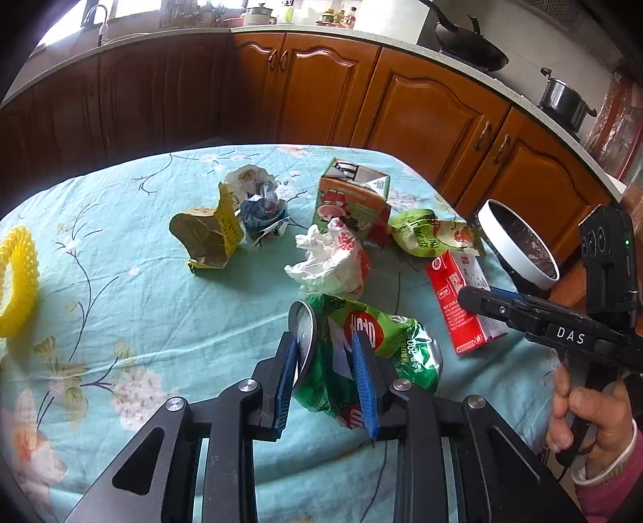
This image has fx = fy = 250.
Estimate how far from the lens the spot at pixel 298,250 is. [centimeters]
22.2 centimeters
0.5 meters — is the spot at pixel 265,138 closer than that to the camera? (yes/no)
No
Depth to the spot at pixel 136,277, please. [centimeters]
16.0 centimeters
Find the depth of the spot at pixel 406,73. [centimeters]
57.1 centimeters
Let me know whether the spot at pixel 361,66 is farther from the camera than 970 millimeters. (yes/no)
No
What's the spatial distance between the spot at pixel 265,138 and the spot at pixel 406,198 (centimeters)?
102.7 centimeters
